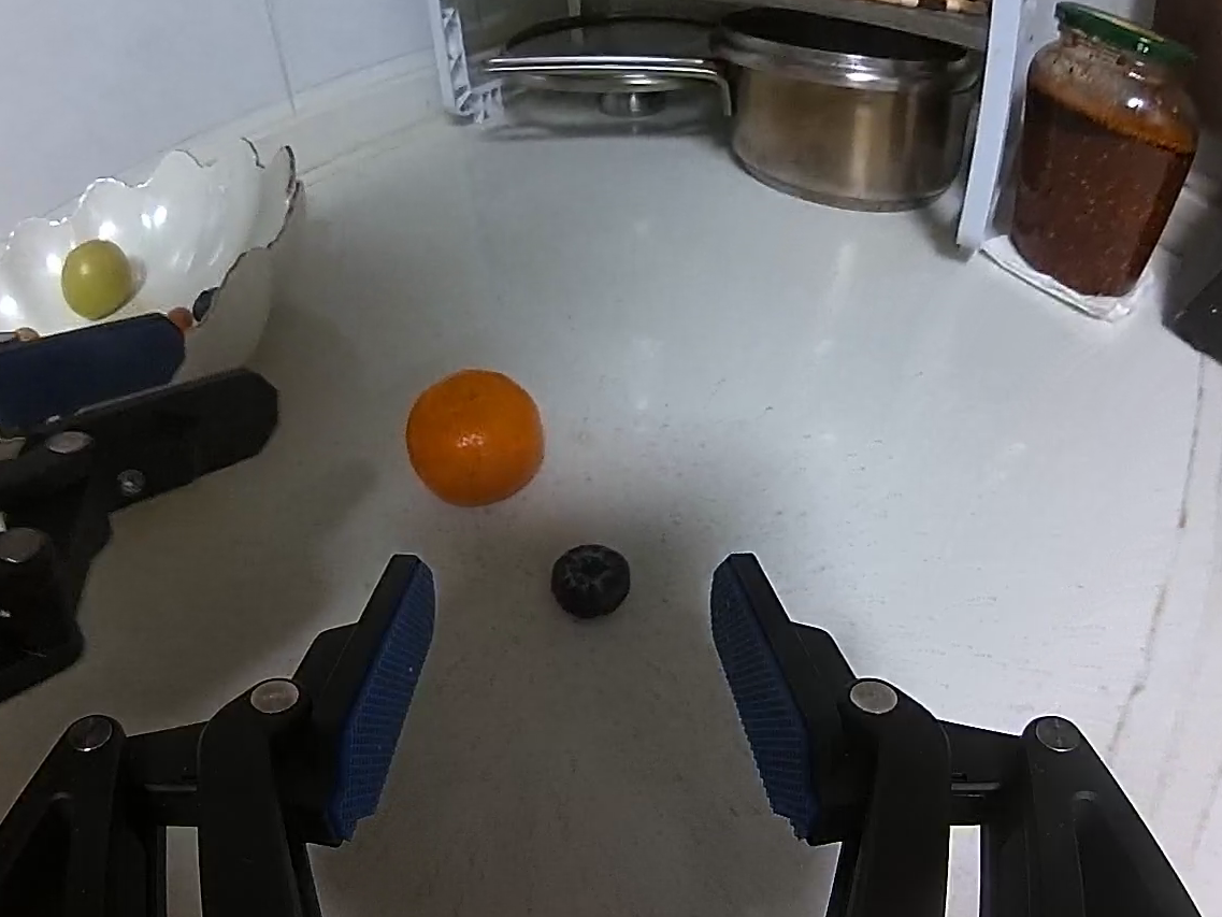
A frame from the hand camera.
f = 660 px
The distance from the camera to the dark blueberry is 6.9 inches.
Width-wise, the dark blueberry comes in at 0.9 inches.
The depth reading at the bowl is 13.4 inches.
